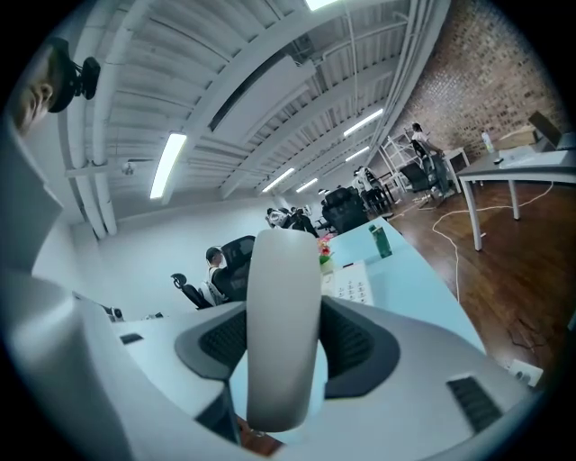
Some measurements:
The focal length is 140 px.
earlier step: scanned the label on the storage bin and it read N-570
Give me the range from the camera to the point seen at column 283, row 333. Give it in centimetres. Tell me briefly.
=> 7.2 cm.
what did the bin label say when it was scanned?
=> the label read N-570.
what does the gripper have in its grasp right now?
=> it looks like it's holding a long, rounded white object between its dark pads.
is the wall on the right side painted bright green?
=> no, it's a brick wall.
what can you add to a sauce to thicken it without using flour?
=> a cornstarch slurry
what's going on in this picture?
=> it's a tilted fisheye view of an open office with tables, black chairs, a few people and a white ceiling, with a rounded white object up close in the middle.
